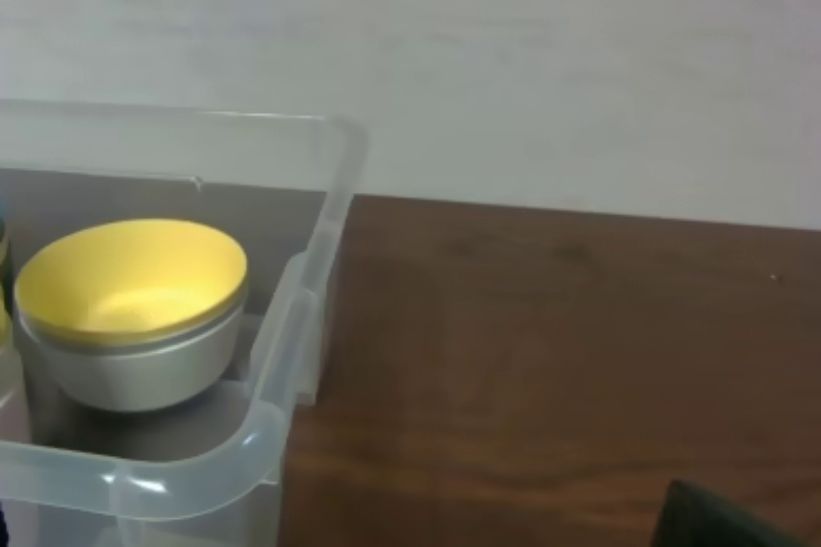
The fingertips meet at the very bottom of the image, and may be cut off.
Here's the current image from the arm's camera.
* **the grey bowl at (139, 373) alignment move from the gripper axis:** Left 8.4cm and down 10.0cm.
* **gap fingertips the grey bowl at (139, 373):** 23.9cm.
